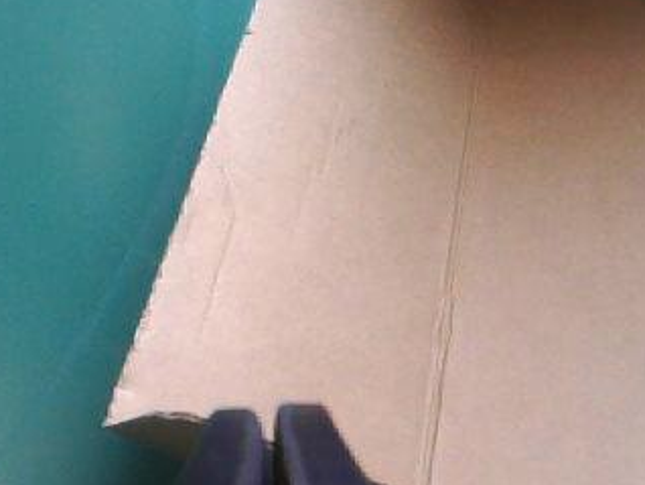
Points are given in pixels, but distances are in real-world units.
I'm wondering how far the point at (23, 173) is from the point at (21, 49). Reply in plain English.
The direct distance between the point at (21, 49) and the point at (23, 173) works out to 10.0 centimeters.
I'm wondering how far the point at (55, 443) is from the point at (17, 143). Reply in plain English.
The direct distance between the point at (17, 143) and the point at (55, 443) works out to 16.5 centimeters.
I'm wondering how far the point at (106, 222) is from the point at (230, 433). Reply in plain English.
The direct distance between the point at (230, 433) and the point at (106, 222) works out to 29.6 centimeters.
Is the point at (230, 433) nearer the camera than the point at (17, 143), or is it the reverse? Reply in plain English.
Of the point at (230, 433) and the point at (17, 143), nearest the camera position is the point at (230, 433).
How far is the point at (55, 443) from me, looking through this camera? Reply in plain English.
In this image, the depth of the point at (55, 443) is roughly 31.4 centimeters.
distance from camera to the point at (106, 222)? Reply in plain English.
The estimated depth of the point at (106, 222) from the camera is 39.2 centimeters.
